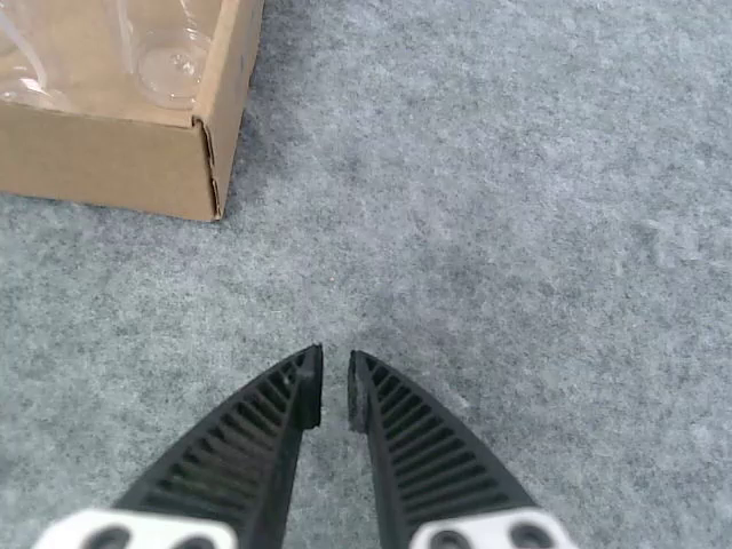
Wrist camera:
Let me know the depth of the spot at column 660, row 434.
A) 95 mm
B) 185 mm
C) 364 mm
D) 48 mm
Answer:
B)
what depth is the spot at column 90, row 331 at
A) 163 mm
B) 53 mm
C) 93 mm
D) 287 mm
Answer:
A)
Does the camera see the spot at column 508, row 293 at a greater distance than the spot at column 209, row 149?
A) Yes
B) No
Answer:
A)
